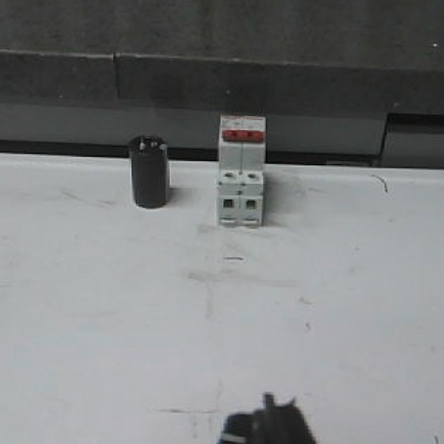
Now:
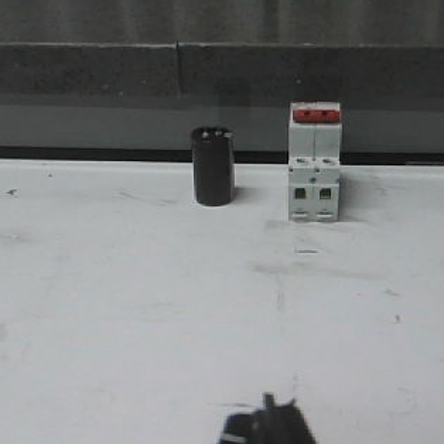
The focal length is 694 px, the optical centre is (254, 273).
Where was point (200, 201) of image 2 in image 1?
[138, 204]
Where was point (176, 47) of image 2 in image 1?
[113, 57]
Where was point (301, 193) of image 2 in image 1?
[230, 203]
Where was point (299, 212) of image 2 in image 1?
[227, 219]
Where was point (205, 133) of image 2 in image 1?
[142, 144]
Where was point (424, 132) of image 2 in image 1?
[342, 136]
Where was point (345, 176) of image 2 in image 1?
[270, 178]
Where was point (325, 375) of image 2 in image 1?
[246, 381]
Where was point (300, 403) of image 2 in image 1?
[224, 408]
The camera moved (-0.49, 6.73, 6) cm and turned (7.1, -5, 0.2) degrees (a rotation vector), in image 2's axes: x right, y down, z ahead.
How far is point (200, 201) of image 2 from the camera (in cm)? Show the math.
Same point in image 1: (138, 204)
Lens distortion: small
Corrected for the turn = (138, 204) rotated by (-7.1, 5, -0.2) degrees = (200, 291)
Parallax in y = 291 - 201 = 90 px
Pixels from centre = 291 - 273 = 18 px
Depth = (focal length · move down - pixels from centre · move ahead) / parallax = (694 · 6.73 - 18 · 6) / 90 = (4670.62 - 108) / 90 = 4562.62 / 90 = 50.7 cm
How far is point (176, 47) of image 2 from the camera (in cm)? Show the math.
Same point in image 1: (113, 57)
Lens distortion: small
Corrected for the turn = (113, 57) rotated by (-7.1, 5, -0.2) degrees = (178, 151)
Parallax in y = 151 - 47 = 104 px
Pixels from centre = 151 - 273 = -122 px
Depth = (focal length · move down - pixels from centre · move ahead) / parallax = (694 · 6.73 - (-122) · 6) / 104 = (4670.62 - (-732)) / 104 = 5402.62 / 104 = 51.9 cm
